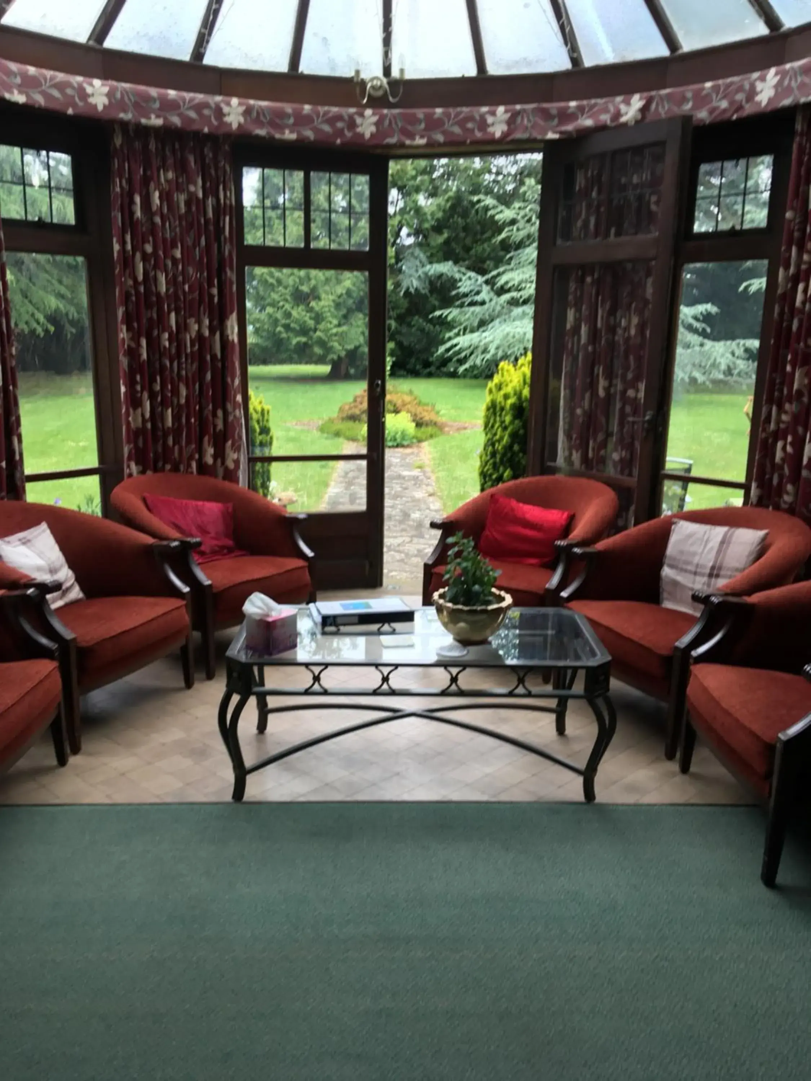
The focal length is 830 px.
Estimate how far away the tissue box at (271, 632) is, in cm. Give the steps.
Opposite edges: (245, 632), (297, 632)
Actual size: about 17.8 cm
Apparent size = 297 - 245 = 52 px
Depth = focal length * actual size / apparent size = 830 * 17.8 / 52 = 284.1 cm
